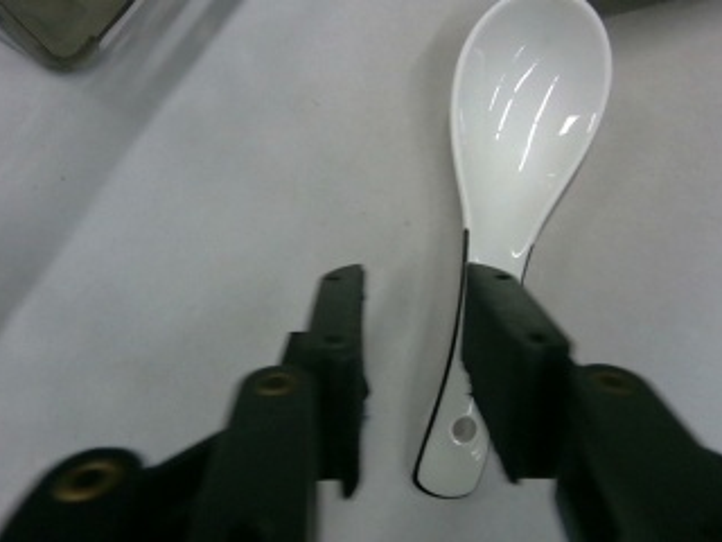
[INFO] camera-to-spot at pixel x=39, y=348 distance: 13 centimeters.
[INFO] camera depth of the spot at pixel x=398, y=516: 13 centimeters.
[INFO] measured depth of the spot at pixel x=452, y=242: 14 centimeters.
